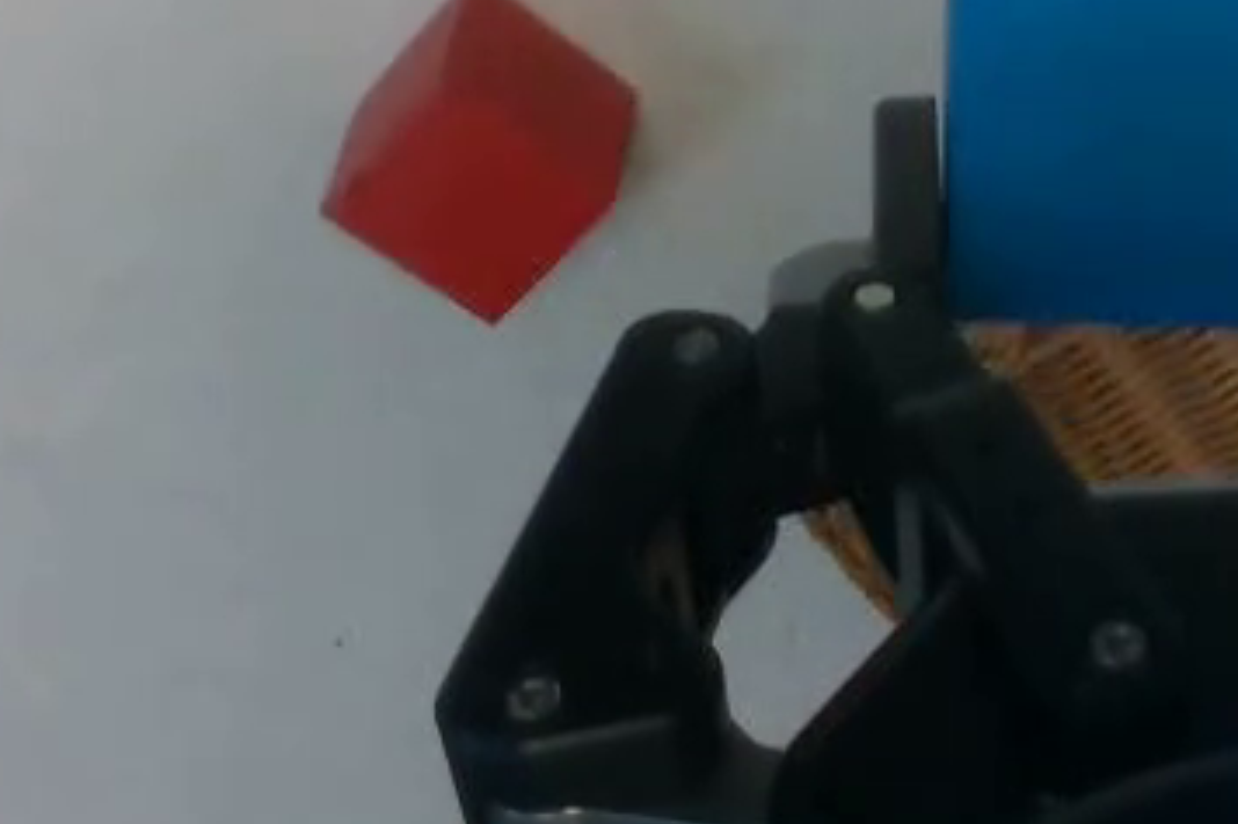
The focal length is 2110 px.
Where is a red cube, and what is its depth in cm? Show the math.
Position in the image: (481, 161)
Endpoints: (400, 267), (569, 42)
Size in the image = sqrt((569 - 400)^2 + (267 - 42)^2) = 281 px
Actual size: about 6.6 cm
Distance = focal length * actual size / size in the image = 2110 * 6.6 / 281 = 49.6 cm
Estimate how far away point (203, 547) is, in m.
0.619
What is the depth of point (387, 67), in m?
0.510
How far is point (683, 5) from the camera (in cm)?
49.8
